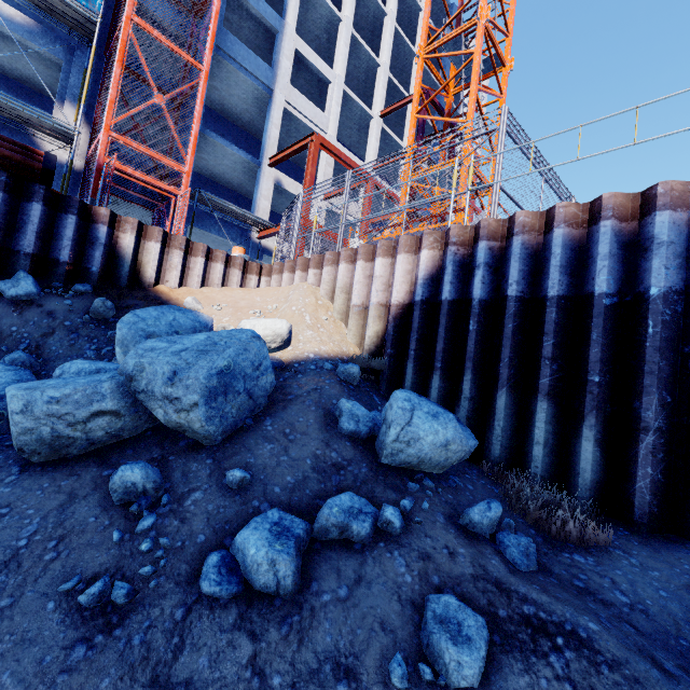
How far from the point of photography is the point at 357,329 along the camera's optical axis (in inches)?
268

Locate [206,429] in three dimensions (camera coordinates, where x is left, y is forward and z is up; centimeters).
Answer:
(138, 343, -84)

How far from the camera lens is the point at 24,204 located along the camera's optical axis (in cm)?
610

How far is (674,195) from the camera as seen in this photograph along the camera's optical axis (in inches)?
149

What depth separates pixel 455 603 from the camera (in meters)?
2.24

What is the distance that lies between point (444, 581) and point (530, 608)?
545mm

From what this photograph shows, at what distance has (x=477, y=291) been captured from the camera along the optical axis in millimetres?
5137

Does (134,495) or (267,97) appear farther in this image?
(267,97)

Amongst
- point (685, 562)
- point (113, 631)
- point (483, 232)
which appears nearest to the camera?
point (113, 631)

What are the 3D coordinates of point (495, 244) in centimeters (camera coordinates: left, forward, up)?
(-225, 516, 151)

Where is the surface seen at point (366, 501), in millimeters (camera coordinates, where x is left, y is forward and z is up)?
(-184, 3014, -1370)

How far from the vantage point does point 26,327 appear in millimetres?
5516

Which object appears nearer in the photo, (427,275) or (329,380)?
(329,380)

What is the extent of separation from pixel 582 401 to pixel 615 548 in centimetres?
154

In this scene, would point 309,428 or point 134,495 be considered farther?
point 309,428

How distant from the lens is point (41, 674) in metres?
1.82

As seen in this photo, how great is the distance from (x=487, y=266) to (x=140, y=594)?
5.30 metres

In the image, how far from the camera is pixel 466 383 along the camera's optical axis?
199 inches

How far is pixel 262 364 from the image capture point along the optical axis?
4.18 m

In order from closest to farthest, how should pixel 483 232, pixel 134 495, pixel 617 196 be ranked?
pixel 134 495
pixel 617 196
pixel 483 232

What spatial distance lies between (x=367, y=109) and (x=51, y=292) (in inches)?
973

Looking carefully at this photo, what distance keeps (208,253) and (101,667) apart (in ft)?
26.2

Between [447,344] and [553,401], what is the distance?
164 cm
